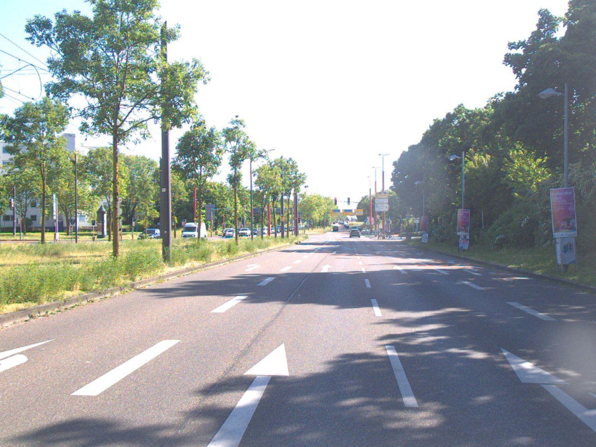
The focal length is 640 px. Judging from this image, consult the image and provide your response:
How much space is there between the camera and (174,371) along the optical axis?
6754 mm

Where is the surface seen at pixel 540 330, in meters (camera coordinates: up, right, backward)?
(-1.59, 3.78, -9.83)

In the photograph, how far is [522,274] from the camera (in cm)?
2252

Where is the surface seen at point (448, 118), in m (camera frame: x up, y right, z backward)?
(8.65, 13.00, -54.65)

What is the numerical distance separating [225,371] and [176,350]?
4.51 feet

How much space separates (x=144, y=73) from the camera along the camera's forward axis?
1741cm

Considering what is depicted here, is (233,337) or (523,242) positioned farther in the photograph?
(523,242)

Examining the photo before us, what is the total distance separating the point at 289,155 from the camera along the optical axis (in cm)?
6848

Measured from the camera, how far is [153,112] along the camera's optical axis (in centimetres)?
1873

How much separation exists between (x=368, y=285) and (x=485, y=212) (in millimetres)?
37334

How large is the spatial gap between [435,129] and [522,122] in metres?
30.5

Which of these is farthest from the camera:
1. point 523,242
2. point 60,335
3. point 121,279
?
point 523,242

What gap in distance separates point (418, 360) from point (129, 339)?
394cm

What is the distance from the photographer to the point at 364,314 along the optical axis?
37.7ft

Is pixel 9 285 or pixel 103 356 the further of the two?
pixel 9 285

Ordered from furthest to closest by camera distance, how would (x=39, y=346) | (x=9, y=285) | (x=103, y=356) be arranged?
(x=9, y=285), (x=39, y=346), (x=103, y=356)

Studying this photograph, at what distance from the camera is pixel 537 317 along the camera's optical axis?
11165 millimetres

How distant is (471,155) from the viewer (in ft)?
153

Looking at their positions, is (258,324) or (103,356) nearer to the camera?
(103,356)

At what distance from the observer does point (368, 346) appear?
829 cm

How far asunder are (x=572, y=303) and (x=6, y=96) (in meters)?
27.1

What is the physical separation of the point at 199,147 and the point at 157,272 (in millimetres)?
10510

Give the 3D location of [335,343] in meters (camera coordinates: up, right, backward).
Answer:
(-1.52, 0.49, -8.45)
